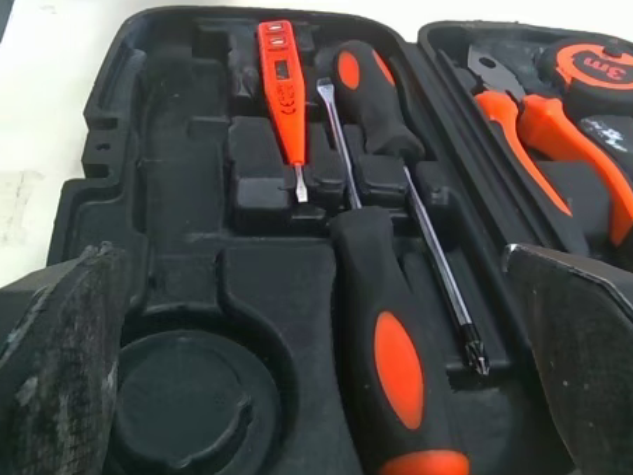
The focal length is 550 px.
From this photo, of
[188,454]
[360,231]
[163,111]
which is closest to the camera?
[188,454]

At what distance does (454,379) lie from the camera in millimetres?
164

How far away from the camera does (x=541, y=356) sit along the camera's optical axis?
0.092 metres

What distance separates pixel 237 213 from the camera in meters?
0.193

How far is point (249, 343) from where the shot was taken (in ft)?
0.518

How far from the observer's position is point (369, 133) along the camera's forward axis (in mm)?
232

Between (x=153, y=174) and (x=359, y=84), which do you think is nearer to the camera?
(x=153, y=174)

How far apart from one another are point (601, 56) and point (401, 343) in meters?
0.227

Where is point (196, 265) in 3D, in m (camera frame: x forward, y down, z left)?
(0.176, 0.009, 0.039)

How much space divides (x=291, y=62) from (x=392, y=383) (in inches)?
6.31

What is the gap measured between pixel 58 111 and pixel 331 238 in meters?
0.152

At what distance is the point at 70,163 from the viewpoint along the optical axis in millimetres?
225

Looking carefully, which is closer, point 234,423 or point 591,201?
point 234,423

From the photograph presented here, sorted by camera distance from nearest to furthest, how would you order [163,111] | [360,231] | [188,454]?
[188,454], [360,231], [163,111]

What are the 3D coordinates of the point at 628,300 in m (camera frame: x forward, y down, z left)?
(0.071, 0.008, -0.039)

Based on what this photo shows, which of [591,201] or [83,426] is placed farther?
[591,201]

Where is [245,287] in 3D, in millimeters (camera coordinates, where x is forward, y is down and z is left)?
(166, 15, 21)

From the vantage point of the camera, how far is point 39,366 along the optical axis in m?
0.062

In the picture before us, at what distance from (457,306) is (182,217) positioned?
3.85 inches

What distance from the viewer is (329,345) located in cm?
15.7

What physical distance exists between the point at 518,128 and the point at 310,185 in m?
0.119

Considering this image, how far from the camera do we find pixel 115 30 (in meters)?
0.311

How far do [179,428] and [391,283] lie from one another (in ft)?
0.240
